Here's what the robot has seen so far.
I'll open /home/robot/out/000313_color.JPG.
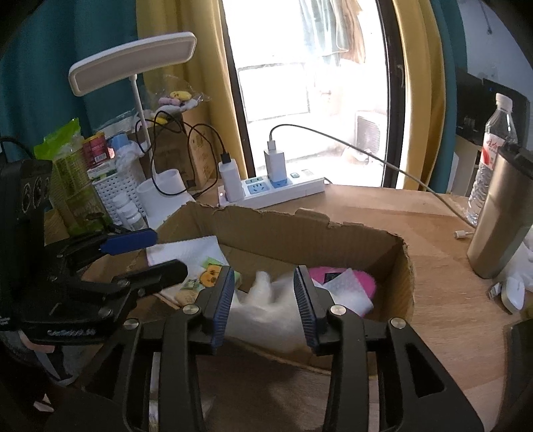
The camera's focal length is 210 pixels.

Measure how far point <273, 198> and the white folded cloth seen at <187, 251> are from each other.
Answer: 17.1 cm
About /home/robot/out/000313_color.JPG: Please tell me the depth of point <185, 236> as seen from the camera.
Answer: 26.4 cm
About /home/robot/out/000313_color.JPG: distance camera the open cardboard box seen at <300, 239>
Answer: 21.3 cm
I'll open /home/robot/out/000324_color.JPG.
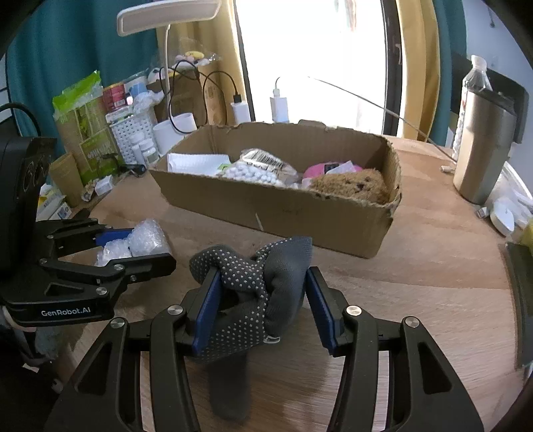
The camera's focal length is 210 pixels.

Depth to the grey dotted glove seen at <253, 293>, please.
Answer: 10.4 cm
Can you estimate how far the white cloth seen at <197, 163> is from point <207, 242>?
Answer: 11.4 cm
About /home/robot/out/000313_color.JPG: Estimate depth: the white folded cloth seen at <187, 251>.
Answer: 23.5 cm
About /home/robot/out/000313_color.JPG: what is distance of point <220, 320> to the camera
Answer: 8.1 cm
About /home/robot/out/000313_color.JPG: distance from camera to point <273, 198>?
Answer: 34.4 cm
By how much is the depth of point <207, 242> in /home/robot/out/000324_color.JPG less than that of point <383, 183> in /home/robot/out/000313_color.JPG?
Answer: 88.6 cm
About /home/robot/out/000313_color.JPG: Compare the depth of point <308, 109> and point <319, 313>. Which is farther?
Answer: point <308, 109>
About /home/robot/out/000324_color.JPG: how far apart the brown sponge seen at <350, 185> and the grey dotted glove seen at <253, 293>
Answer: 11.4 cm
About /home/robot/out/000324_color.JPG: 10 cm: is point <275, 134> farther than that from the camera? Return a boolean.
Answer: true
